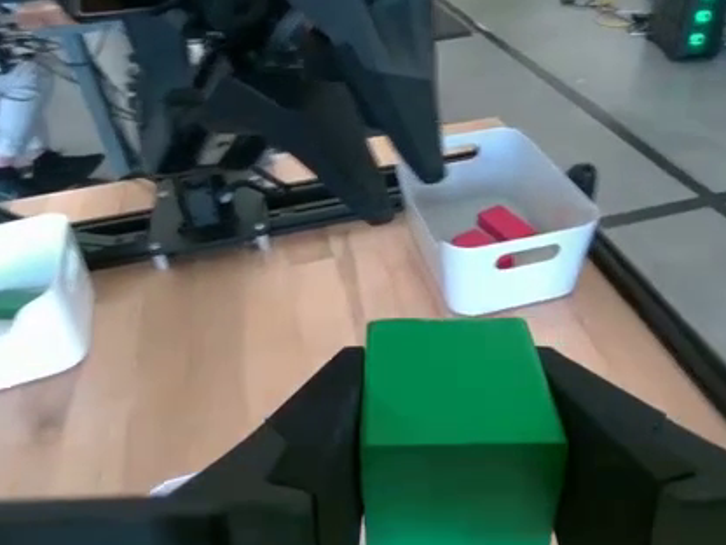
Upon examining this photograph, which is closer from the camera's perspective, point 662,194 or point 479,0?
point 662,194

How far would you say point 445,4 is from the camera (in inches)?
154.85

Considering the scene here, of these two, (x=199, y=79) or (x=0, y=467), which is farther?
(x=0, y=467)

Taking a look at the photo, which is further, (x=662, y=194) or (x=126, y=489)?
(x=662, y=194)

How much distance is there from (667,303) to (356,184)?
37.5 cm

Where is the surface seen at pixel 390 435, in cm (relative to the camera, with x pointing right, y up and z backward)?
(0.4, -2.4, -8.1)

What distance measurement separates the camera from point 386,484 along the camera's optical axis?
83 millimetres

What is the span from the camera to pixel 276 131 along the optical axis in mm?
219

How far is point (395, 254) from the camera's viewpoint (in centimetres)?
58.8

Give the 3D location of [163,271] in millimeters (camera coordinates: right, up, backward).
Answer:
(-207, 1, -607)

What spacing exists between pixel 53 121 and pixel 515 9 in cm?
294.2

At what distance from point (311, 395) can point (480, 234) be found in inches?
20.23

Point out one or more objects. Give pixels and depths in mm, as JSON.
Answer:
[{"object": "green block", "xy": [458, 388], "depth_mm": 89}]

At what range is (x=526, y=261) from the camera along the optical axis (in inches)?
18.99

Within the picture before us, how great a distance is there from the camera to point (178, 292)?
57.5 centimetres

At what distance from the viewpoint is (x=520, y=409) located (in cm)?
8.4

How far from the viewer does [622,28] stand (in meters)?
3.350

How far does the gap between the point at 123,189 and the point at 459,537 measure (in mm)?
749
